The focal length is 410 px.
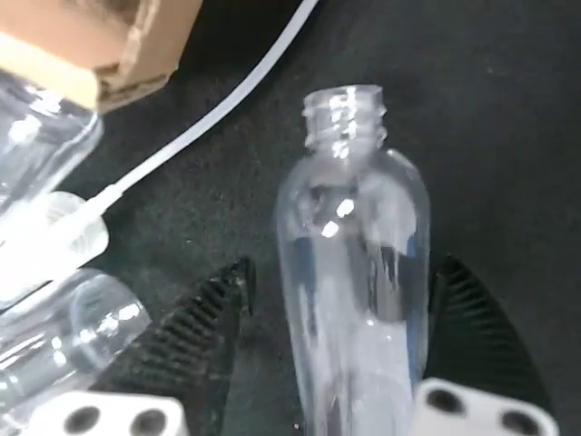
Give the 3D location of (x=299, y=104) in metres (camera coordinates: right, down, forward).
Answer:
(0.004, -0.032, 0.120)

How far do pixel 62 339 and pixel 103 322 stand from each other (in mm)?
17

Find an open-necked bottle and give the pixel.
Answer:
[352,210]

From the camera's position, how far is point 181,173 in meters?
0.129

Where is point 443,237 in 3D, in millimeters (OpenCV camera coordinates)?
(52, 8, 136)

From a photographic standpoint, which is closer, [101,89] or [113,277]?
[101,89]

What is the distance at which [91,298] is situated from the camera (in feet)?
0.463

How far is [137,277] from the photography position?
0.144 metres

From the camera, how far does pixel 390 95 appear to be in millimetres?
119

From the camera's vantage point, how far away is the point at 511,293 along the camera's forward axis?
144 mm

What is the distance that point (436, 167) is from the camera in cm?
12.7

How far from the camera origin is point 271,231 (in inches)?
5.36

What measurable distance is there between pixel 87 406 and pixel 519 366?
82 millimetres

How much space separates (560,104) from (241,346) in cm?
13.1

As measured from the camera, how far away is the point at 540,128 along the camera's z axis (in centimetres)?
12.1

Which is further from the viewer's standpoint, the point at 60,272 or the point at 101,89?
the point at 60,272

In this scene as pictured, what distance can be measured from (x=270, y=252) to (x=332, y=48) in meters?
0.066

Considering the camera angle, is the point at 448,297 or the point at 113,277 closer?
the point at 448,297
